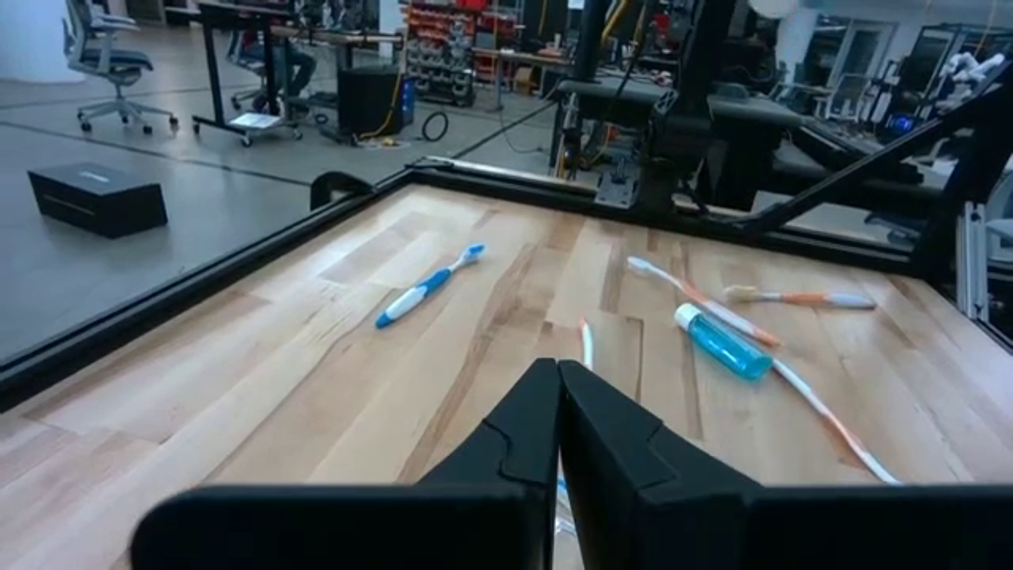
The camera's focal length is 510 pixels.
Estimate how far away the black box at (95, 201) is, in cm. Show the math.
Real size: about 24.7 cm
Opposite edges: (88, 228), (106, 168)
Apparent size = sqrt((106 - 88)^2 + (228 - 168)^2) = 63 px
Depth = focal length * real size / apparent size = 510 * 24.7 / 63 = 200.0 cm
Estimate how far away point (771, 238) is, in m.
0.506
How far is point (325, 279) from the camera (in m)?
0.372
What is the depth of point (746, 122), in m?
0.674
